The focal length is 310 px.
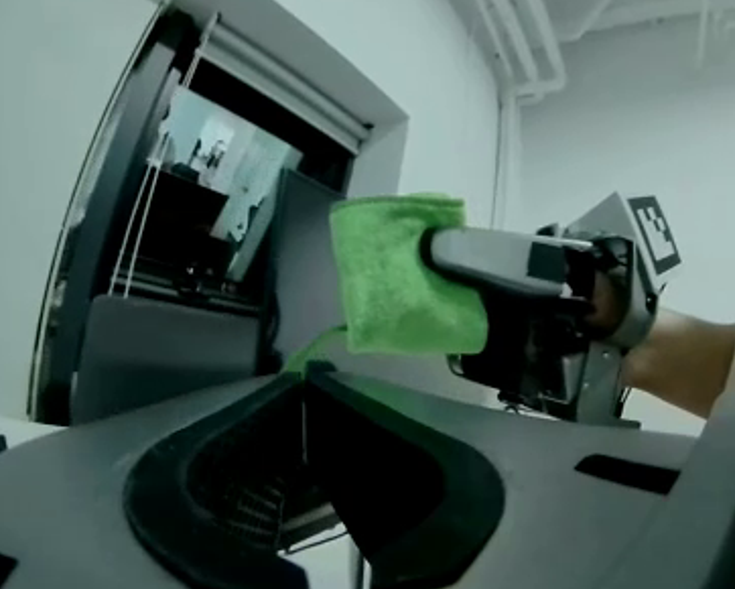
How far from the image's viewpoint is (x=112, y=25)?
36.3cm

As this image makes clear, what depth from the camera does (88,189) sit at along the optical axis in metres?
0.487

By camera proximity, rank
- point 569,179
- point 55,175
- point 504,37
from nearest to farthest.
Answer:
point 55,175
point 504,37
point 569,179

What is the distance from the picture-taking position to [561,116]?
190.3cm

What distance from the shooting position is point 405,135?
1020 mm

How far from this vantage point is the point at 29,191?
35.5 cm

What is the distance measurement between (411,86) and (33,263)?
51.10 inches

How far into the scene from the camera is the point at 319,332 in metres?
0.298

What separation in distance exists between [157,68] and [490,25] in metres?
1.866

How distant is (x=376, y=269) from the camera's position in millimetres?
163

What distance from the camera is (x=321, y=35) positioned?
2.138 ft

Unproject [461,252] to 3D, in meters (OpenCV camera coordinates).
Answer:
(0.052, -0.022, 0.170)

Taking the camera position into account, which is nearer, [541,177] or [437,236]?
[437,236]

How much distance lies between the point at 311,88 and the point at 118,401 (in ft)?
3.358

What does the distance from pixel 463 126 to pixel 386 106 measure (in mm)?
655

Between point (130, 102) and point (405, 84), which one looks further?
point (405, 84)

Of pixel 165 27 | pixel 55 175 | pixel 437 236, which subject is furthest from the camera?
pixel 165 27

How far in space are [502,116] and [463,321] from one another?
2283mm

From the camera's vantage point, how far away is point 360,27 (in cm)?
76.0

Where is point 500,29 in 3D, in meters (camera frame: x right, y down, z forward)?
(0.930, -1.562, 1.458)

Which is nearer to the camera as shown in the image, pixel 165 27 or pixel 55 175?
pixel 55 175

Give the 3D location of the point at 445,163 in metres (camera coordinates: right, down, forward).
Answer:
(0.362, -0.559, 1.284)

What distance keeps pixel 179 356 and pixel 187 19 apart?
89.9 cm
